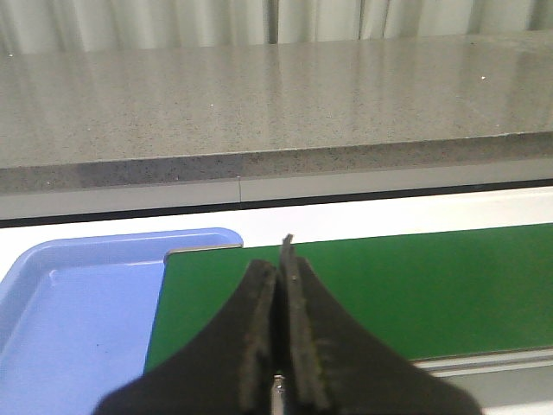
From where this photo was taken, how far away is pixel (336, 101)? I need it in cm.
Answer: It's 73.3 centimeters away.
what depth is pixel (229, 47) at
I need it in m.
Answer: 1.100 meters.
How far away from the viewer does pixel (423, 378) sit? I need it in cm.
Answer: That's 6.4 centimeters.
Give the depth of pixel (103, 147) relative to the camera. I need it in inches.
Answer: 23.5 inches.
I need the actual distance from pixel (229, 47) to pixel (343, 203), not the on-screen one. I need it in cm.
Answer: Estimated: 65.0 centimeters.
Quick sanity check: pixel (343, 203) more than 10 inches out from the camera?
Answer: yep
